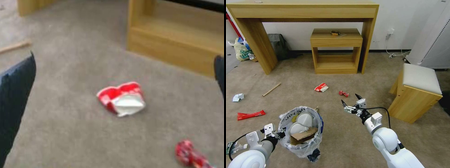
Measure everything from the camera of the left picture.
From this photo, how wide is the red-white carton at (x=121, y=99), in inches? Answer: 5.1 inches.
Pick the farther one: the small red wrapper at (x=196, y=162) or the red-white carton at (x=121, y=99). Answer: The red-white carton.
Please compute the straight-line distance between the red-white carton at (x=121, y=99) and the small red wrapper at (x=196, y=162). [inches] Answer: 10.2 inches.
